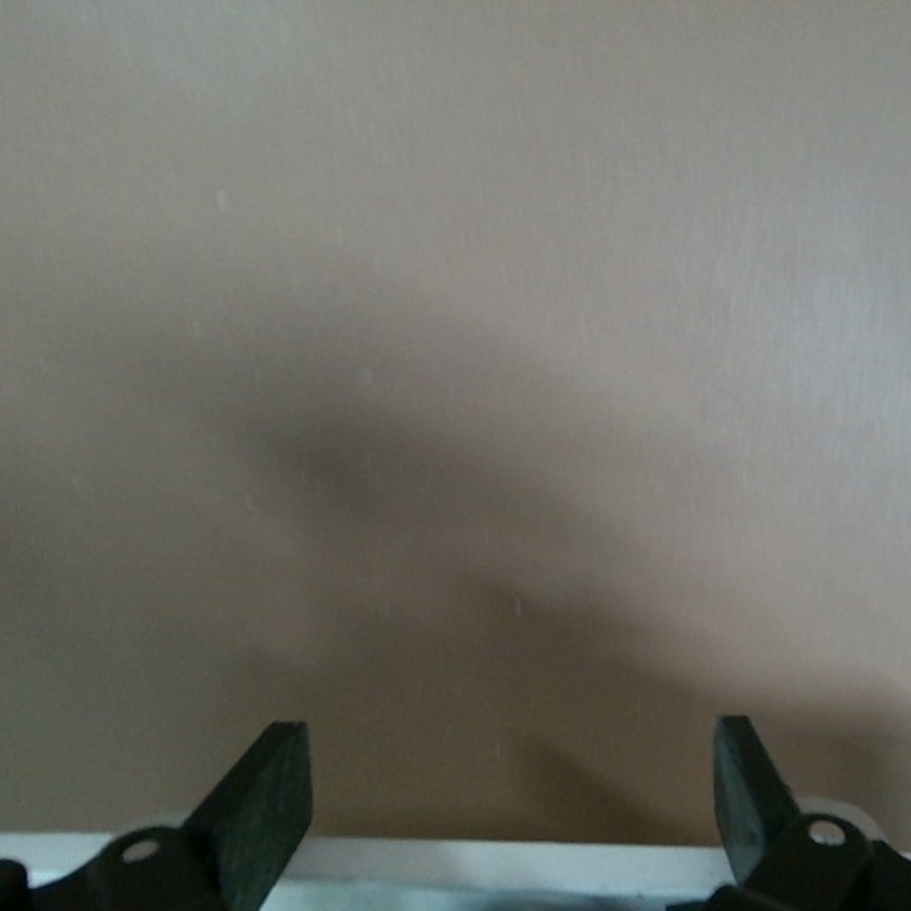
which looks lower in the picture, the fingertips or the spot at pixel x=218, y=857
The spot at pixel x=218, y=857 is lower in the picture.
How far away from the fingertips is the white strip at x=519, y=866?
Looks like 28 mm.
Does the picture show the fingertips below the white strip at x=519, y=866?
No.
